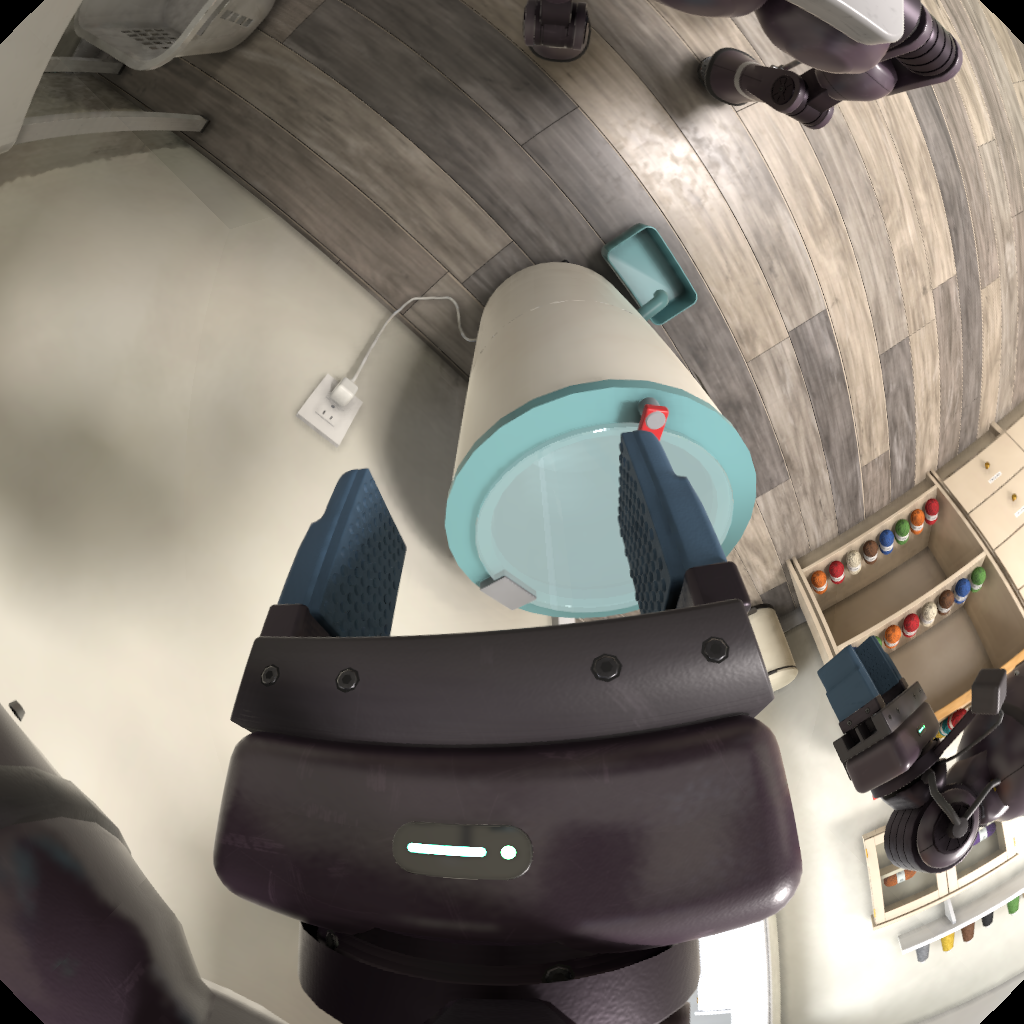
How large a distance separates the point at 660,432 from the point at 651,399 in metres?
0.028

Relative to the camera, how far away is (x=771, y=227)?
65.8 cm

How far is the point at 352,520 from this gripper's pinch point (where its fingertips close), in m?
0.047

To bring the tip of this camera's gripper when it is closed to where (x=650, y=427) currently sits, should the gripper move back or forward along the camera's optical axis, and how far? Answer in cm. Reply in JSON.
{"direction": "forward", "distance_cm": 18.5}

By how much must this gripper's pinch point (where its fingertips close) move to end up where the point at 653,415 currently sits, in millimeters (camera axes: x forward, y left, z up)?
(178, -114, 71)

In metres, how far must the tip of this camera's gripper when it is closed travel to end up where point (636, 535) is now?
0.045

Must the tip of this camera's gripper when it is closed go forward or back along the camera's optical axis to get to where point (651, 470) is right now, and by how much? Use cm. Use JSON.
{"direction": "back", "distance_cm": 3.2}

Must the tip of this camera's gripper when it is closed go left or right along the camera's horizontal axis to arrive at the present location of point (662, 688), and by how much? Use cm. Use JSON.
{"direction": "right", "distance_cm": 2.6}

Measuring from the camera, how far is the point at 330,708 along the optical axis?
0.198 ft

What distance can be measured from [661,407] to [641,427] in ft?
0.076

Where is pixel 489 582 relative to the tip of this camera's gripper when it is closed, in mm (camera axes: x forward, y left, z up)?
(347, 22, -87)

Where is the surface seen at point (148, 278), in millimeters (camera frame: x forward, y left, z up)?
(339, 478, 307)

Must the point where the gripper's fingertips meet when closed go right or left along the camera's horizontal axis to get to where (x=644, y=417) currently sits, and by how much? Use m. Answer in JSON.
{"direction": "right", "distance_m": 0.108}

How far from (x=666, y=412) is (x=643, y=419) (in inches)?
0.77

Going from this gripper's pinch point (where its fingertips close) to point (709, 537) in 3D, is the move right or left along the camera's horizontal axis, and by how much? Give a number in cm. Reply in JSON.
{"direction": "right", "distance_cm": 4.5}

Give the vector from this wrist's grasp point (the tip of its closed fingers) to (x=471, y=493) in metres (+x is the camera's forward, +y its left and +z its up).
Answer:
(0.267, 0.035, 0.013)

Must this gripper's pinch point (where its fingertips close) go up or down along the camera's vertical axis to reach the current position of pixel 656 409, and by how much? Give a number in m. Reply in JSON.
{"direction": "up", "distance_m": 0.075}

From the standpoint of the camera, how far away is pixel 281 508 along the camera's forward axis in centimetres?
40.6

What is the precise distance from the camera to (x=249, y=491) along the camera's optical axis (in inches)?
14.96

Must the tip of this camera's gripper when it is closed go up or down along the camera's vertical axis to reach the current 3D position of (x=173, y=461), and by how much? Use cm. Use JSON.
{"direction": "up", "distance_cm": 4.5}
